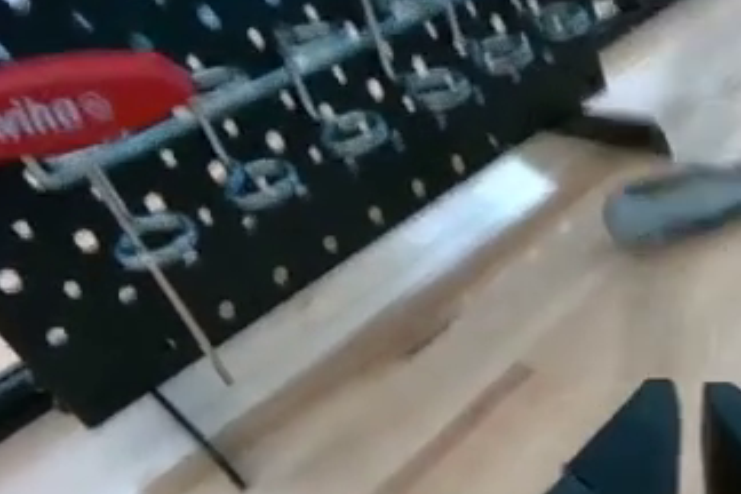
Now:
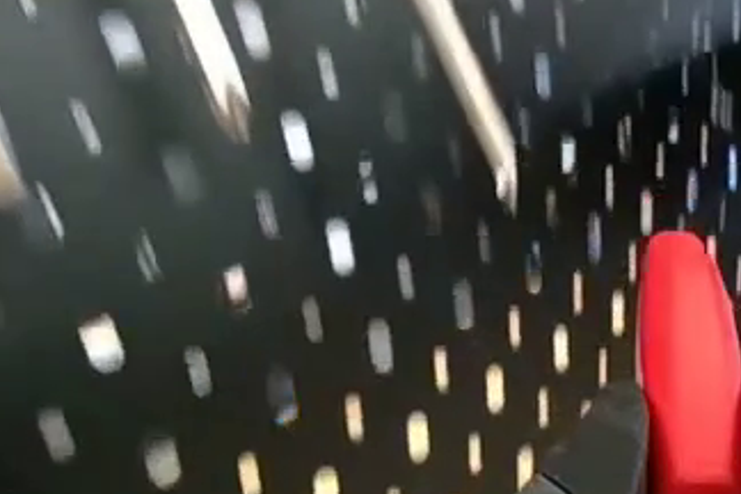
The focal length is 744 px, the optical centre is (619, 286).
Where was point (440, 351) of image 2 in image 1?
out of view
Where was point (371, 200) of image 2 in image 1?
out of view
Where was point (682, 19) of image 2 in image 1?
out of view
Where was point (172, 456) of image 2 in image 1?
out of view
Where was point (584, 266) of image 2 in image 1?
out of view
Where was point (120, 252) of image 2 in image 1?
out of view
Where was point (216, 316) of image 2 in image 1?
out of view
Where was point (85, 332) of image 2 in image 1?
out of view
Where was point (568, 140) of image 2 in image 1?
out of view
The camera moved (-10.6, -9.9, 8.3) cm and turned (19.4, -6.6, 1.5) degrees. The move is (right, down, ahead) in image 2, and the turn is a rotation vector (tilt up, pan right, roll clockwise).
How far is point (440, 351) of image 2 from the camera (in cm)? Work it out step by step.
Same point in image 1: out of view, so can't triangulate
Depth ≈ 19.5 cm
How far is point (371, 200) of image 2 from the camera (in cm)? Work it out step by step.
Same point in image 1: out of view, so can't triangulate
Depth ≈ 18.1 cm
